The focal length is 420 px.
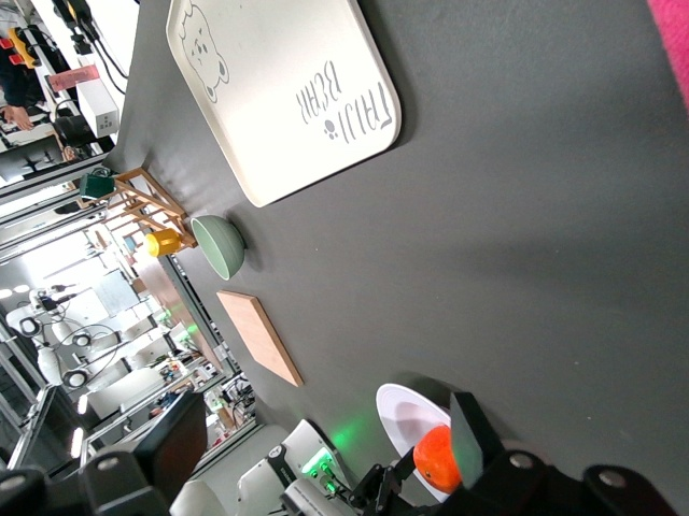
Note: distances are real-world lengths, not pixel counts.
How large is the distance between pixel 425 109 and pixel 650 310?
19.0cm

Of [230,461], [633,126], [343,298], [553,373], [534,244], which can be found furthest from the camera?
[230,461]

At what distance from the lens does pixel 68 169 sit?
1406mm

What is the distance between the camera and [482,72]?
24.7 centimetres

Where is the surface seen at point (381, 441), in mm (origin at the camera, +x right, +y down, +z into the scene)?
(60, 326, 743)

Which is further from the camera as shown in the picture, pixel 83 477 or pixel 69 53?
pixel 69 53

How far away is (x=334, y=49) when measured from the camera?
33.4cm

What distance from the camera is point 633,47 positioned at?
185 mm

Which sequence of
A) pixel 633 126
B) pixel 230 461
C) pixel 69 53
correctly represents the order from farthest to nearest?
pixel 230 461
pixel 69 53
pixel 633 126

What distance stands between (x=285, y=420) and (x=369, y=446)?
0.722 m

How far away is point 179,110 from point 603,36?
2.215 feet

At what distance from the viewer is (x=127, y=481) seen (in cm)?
9.9

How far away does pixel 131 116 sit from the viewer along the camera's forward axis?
1015 millimetres

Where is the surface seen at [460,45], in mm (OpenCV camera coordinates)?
(68, -129, 250)

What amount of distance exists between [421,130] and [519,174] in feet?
0.269

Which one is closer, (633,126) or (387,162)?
(633,126)

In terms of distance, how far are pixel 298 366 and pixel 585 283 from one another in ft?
2.466

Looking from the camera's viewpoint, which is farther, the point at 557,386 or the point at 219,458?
the point at 219,458

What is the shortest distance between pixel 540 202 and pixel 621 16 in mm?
105

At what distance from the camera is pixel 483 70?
0.246 metres

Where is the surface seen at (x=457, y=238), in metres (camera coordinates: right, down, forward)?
(0.087, -0.017, 0.335)

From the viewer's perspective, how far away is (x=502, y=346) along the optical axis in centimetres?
35.7

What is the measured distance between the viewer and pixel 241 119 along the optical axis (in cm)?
52.9
